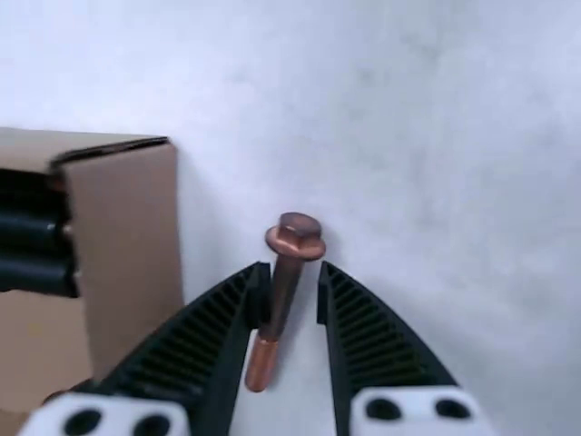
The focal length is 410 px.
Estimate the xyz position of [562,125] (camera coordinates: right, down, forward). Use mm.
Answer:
(80, -27, 120)

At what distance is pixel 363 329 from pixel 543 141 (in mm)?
79

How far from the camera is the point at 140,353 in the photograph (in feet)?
0.300

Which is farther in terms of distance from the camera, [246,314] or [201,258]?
[201,258]

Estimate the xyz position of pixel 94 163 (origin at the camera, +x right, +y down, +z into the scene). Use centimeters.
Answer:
(-5.4, -1.5, 11.3)

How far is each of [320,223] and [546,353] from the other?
0.086 metres

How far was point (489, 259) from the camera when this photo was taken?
0.134 metres

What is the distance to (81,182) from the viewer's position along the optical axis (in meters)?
0.109

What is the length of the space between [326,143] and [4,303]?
6.74 inches

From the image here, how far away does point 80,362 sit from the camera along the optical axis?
192 mm

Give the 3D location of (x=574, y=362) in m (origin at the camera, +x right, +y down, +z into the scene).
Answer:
(0.094, 0.048, 0.135)

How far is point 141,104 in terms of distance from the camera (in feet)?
0.505

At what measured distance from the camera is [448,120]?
0.419 feet

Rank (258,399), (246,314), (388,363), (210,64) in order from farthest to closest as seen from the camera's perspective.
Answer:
(258,399)
(210,64)
(246,314)
(388,363)

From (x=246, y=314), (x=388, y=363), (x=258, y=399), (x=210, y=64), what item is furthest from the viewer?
(x=258, y=399)

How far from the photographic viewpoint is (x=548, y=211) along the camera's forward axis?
0.415 feet

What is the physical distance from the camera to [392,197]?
138 millimetres

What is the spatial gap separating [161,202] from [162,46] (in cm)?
5.5

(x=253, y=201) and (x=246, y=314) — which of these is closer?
(x=246, y=314)

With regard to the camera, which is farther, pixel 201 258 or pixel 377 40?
pixel 201 258

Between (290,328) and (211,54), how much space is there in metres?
0.105

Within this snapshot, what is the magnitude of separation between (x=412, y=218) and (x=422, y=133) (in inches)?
1.11

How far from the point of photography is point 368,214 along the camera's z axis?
141 mm
